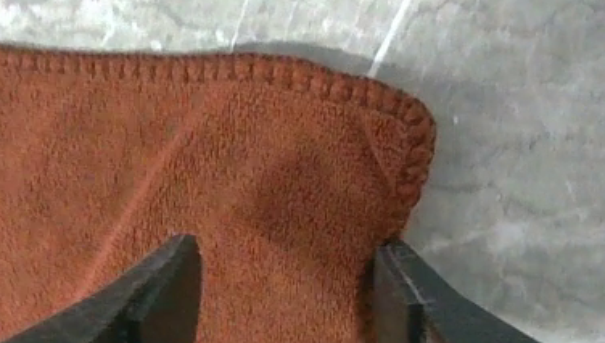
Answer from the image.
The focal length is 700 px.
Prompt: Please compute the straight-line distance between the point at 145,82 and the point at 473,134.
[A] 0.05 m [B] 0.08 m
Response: [B]

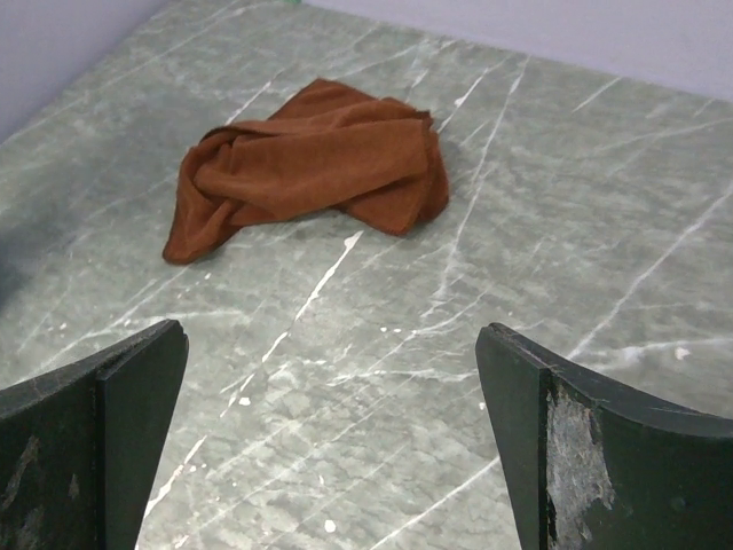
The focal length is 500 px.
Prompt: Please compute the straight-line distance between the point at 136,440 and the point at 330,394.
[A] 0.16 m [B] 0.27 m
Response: [B]

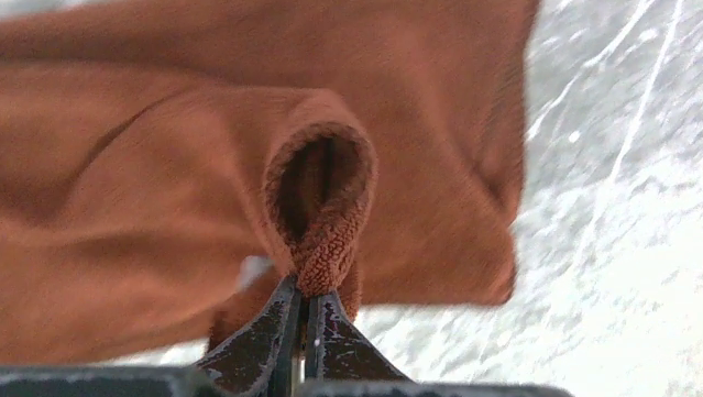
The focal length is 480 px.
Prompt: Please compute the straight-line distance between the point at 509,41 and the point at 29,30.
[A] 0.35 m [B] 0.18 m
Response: [B]

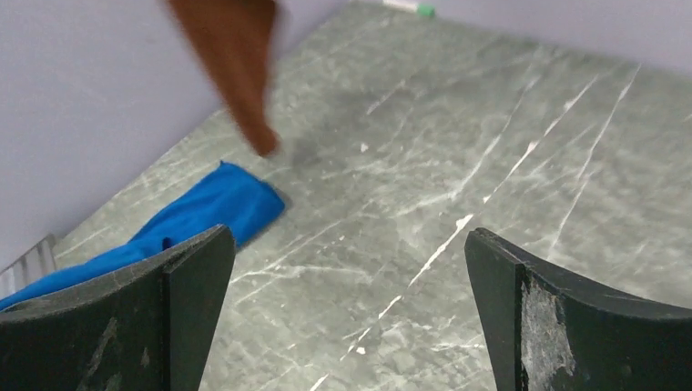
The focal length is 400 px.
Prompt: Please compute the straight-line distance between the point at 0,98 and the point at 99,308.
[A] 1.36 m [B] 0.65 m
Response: [B]

